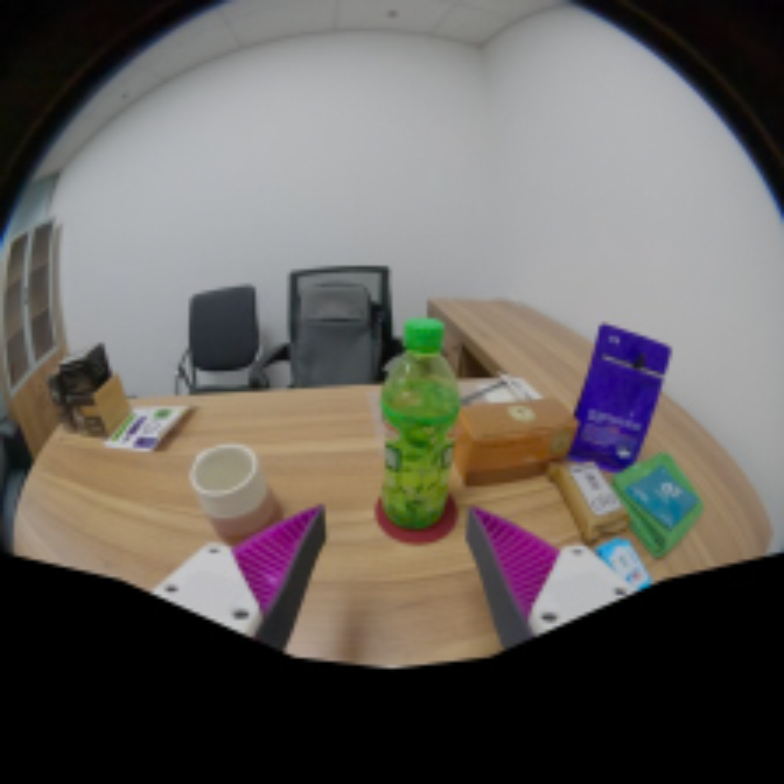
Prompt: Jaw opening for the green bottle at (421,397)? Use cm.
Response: ~5 centimeters.

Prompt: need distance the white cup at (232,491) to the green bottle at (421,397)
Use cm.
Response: ~18 centimeters.

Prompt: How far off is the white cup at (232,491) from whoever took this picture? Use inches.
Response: ~9 inches.

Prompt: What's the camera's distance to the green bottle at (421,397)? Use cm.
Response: ~22 centimeters.

